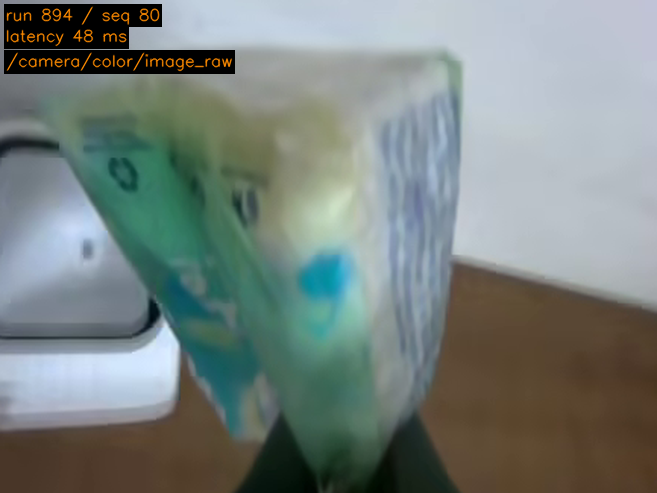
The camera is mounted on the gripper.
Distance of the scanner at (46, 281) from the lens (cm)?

I'd say 20.8 centimeters.

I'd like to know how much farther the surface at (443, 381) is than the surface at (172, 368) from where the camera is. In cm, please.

It's 10.7 centimeters deeper.

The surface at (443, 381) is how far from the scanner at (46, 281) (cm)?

About 24.1 centimeters.

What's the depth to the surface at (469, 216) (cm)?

The surface at (469, 216) sits about 32.9 centimeters away.

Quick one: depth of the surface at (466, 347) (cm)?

Roughly 34.6 centimeters.

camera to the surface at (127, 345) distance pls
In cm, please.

That's 20.9 centimeters.

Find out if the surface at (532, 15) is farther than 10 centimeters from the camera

Yep.

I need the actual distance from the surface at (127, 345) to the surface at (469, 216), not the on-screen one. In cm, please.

I'd say 22.4 centimeters.

